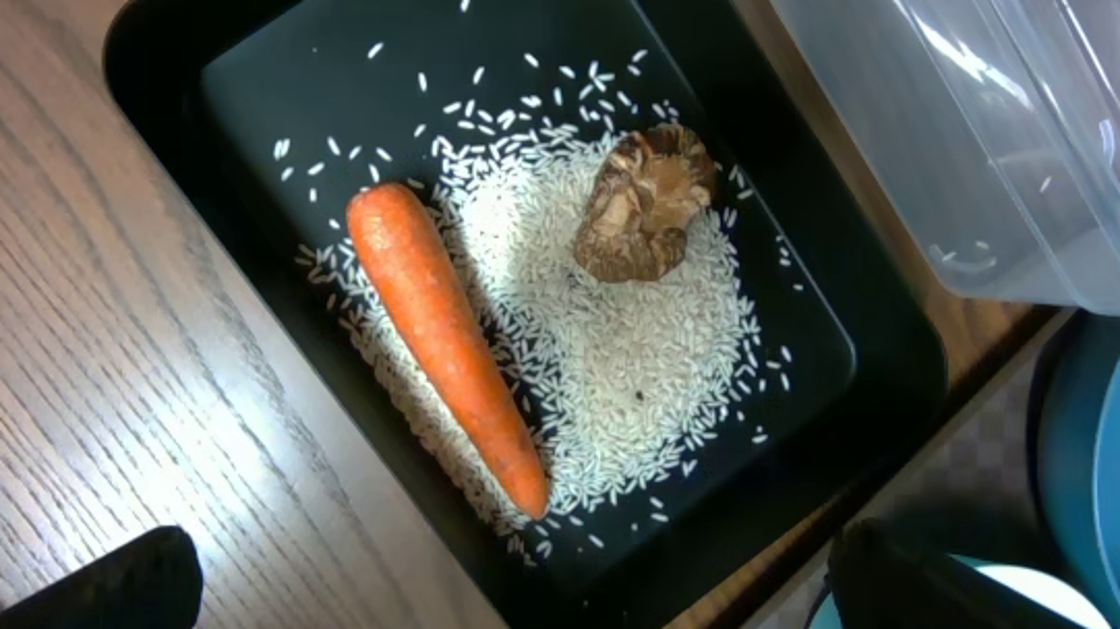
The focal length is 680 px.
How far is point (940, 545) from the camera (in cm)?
29.1
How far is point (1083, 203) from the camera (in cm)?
19.4
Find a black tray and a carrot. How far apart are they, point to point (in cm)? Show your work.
Black tray: pixel (239, 71), depth ≈ 24.5 cm
Carrot: pixel (396, 236), depth ≈ 22.5 cm
Difference across the image ≈ 8.8 cm
Depth difference = 24.5 − 22.5 = 2.0 cm
Total distance = √(difference across the image² + depth difference²) = √(8.8² + 2.0²) = 9.0 cm
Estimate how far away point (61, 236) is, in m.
0.242
